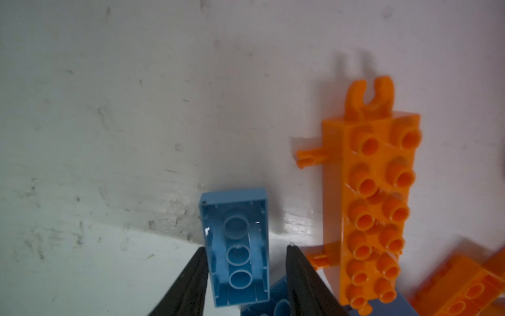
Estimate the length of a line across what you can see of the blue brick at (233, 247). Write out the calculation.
Real size ≈ 3.1 cm
Edges: (206, 250), (268, 244)
Apparent size = √((268 − 206)² + (250 − 244)²) = 62 px
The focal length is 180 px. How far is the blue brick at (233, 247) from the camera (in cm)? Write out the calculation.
Depth = focal length × real size ÷ apparent size = 180 × 3.1 ÷ 62 = 9.0 cm
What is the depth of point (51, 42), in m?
0.069
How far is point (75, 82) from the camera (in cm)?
7.4
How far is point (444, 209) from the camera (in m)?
0.108
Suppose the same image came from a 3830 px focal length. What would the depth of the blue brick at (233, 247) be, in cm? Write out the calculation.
Depth = focal length × real size ÷ apparent size = 3830 × 3.1 ÷ 62 = 191.5 cm
